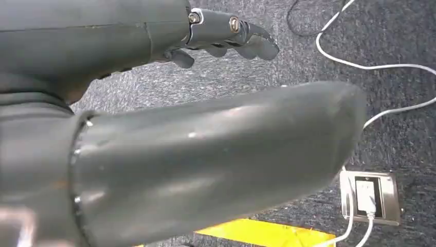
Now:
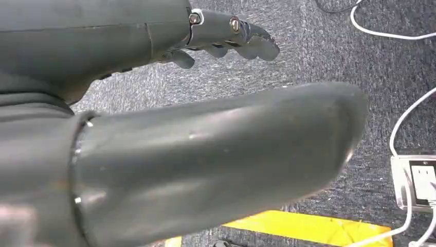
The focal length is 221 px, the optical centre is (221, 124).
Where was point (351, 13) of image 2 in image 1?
[317, 38]
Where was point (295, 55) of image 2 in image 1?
[265, 71]
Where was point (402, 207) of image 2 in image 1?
[346, 217]
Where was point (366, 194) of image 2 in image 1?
[317, 205]
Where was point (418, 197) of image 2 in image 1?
[359, 208]
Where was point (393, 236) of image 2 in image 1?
[337, 243]
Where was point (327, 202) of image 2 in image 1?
[284, 211]
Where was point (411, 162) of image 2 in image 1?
[356, 178]
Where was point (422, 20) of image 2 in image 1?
[373, 53]
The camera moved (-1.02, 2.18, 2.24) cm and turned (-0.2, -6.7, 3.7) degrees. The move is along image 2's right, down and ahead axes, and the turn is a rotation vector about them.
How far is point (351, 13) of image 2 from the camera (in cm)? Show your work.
In image 1: (317, 38)
Lens distortion: small
With the camera's turn undone = (317, 38) rotated by (0.2, 6.7, -3.7) degrees = (343, 25)
Parallax in y = 25 - 13 = 12 px
Pixels from centre = 25 - 124 = -99 px
Depth = (focal length * move down - pixels from centre * move ahead) / parallax = (221 * 2.18 - (-99) * 2.24) / 12 = (481.78 - (-221.76)) / 12 = 703.54 / 12 = 58.6 cm
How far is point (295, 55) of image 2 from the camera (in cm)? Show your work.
In image 1: (265, 71)
Lens distortion: small
With the camera's turn undone = (265, 71) rotated by (0.2, 6.7, -3.7) degrees = (289, 65)
Parallax in y = 65 - 55 = 10 px
Pixels from centre = 65 - 124 = -59 px
Depth = (focal length * move down - pixels from centre * move ahead) / parallax = (221 * 2.18 - (-59) * 2.24) / 10 = (481.78 - (-132.16)) / 10 = 613.94 / 10 = 61.4 cm
